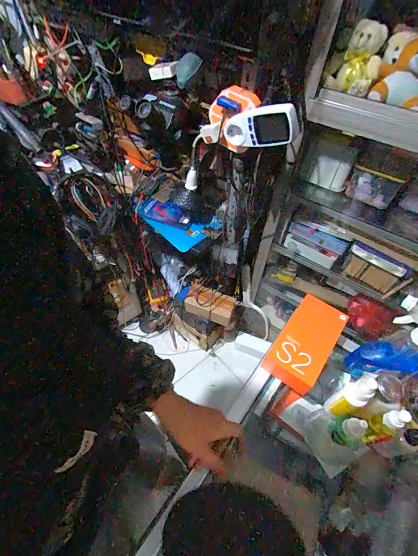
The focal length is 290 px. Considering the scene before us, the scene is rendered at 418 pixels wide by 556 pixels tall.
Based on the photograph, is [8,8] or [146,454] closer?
[146,454]

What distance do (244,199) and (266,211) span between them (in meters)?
0.155

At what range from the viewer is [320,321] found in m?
0.557

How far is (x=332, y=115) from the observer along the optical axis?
718 millimetres

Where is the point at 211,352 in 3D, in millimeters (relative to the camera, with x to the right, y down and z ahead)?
(11, 392, 1534)

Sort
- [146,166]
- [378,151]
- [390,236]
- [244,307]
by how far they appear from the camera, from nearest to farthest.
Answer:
1. [378,151]
2. [390,236]
3. [146,166]
4. [244,307]

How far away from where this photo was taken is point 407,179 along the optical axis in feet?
2.724

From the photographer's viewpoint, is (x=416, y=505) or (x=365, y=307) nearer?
(x=416, y=505)

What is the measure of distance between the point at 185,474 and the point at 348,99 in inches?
33.32

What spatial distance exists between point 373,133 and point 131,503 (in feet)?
2.896

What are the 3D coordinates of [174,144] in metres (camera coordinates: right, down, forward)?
(-0.106, -0.410, 0.903)

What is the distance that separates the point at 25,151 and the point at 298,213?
0.893m

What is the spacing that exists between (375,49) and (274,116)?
0.335 metres

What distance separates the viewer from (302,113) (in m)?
0.760

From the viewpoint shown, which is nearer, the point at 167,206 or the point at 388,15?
the point at 388,15

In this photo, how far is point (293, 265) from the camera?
1.282 meters

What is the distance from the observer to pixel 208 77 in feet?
2.489

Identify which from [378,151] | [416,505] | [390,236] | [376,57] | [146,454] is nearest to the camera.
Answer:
[146,454]

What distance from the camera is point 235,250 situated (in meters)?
1.037

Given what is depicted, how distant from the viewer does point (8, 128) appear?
85.6cm

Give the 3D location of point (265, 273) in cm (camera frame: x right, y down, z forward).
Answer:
(25.1, -2.0, 130.4)

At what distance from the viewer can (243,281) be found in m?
1.278
